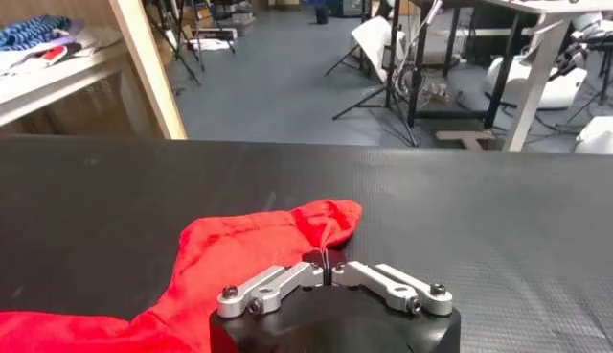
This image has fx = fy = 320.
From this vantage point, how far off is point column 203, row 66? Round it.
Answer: 11 feet
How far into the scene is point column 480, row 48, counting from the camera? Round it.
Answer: 10 feet
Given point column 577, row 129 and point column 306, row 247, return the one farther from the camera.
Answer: point column 577, row 129
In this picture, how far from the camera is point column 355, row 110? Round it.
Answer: 8 feet
